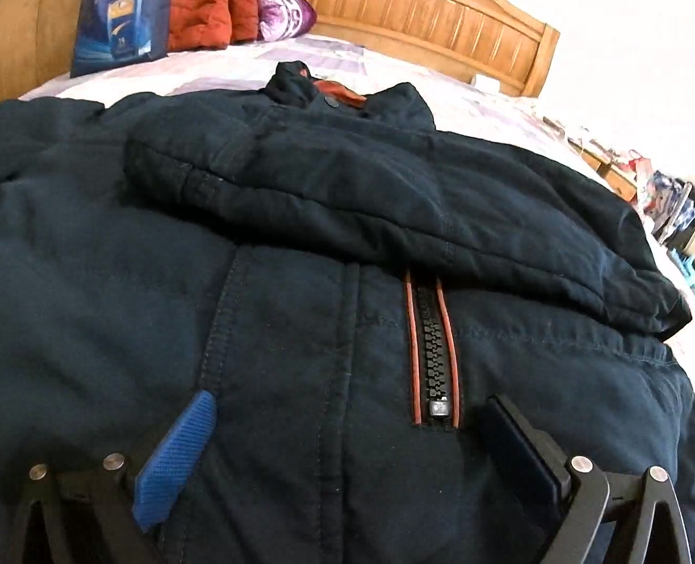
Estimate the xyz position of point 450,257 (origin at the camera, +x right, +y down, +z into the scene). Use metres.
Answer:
(0.048, -0.012, 0.145)

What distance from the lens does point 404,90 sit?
327mm

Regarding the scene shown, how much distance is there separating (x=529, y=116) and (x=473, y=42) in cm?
48.9

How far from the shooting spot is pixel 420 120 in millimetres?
311

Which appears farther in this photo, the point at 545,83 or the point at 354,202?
the point at 545,83

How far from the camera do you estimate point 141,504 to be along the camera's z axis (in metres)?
0.05

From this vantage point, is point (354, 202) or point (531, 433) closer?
point (531, 433)

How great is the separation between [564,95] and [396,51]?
3.236 ft

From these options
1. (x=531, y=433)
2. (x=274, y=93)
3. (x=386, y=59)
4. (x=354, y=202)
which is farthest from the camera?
(x=386, y=59)

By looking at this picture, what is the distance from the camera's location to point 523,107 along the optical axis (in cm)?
123.5

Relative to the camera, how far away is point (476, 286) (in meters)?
0.15

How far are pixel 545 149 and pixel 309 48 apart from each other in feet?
2.73

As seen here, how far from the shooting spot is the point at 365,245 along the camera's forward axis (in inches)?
5.88

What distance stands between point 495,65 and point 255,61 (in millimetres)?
1318

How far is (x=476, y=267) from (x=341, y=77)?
2.029ft

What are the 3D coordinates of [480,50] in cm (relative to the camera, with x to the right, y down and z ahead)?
(65.3, -118.5, 120.1)

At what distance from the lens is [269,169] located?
0.15 m

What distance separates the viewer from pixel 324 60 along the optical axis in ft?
2.40

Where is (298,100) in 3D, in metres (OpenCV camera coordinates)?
(-0.050, -0.184, 0.285)

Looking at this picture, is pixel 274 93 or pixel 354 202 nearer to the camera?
pixel 354 202

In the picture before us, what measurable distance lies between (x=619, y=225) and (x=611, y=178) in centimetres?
182.9

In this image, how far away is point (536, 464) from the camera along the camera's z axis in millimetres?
64

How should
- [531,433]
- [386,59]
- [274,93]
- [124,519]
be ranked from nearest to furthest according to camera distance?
[124,519] → [531,433] → [274,93] → [386,59]
